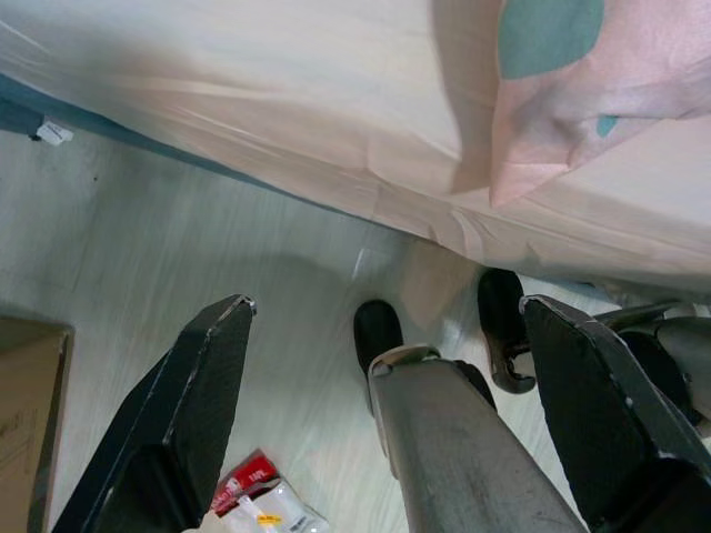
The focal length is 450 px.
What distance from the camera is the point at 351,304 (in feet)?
2.23

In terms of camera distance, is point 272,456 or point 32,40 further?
point 272,456

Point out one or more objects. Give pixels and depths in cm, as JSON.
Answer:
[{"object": "cardboard box", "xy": [28, 422], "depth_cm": 59.1}, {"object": "small packet", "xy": [262, 500], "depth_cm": 67.4}]

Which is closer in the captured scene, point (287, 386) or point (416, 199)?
point (416, 199)

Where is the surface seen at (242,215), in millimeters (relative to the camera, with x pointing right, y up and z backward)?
(-170, 73, -655)

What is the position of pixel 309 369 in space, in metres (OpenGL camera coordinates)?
(-0.076, -0.155, -0.681)

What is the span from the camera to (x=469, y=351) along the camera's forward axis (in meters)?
0.71

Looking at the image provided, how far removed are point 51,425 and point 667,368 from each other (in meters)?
0.76

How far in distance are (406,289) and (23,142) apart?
0.58 metres

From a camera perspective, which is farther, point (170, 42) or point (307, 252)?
point (307, 252)

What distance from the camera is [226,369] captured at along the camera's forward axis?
3.58 inches

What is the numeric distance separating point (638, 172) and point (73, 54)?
1.051 feet

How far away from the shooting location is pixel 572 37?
167 millimetres

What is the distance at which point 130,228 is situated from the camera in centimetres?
64.8

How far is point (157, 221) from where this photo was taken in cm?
64.9

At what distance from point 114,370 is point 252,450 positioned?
237 millimetres

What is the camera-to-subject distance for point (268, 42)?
0.813ft

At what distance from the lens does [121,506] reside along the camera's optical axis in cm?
6.2
